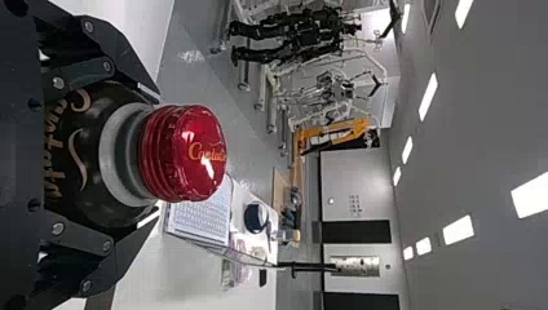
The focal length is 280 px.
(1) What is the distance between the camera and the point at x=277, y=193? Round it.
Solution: approximately 4.6 metres
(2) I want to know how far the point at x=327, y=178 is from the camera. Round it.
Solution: approximately 9.1 metres
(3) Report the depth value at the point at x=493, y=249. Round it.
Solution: approximately 3.2 metres
